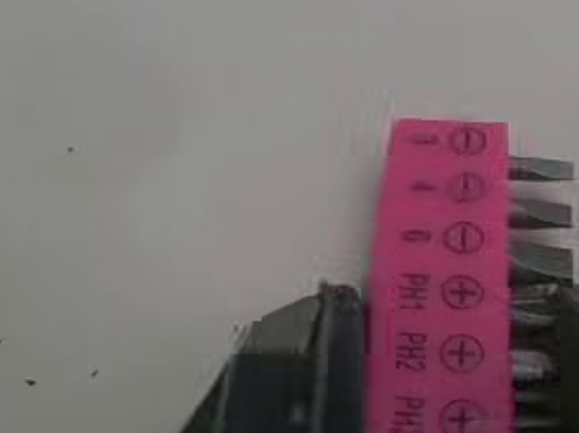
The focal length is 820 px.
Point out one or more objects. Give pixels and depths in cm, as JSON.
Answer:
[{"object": "pink bit holder", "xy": [447, 257], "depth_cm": 9.6}]

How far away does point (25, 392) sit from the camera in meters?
0.096

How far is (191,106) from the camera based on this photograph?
0.397 feet

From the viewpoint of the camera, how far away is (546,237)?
103mm

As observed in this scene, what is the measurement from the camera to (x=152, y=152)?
117mm

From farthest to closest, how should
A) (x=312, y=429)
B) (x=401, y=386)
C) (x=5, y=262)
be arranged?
1. (x=5, y=262)
2. (x=401, y=386)
3. (x=312, y=429)

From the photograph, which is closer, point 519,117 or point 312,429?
point 312,429

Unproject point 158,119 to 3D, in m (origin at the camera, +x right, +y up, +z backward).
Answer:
(-0.018, 0.014, -0.121)

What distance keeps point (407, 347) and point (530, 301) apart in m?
0.017

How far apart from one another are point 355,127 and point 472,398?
1.73 inches

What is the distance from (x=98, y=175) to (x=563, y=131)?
63 millimetres

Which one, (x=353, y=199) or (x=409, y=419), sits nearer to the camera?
(x=409, y=419)

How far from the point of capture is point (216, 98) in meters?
0.121

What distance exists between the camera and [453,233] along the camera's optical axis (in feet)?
0.321

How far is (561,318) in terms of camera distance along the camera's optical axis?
0.090 m

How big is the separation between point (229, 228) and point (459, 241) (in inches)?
1.15

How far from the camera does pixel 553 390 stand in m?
0.089

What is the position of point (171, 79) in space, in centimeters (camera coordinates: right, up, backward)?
(-1.7, 2.0, -12.5)
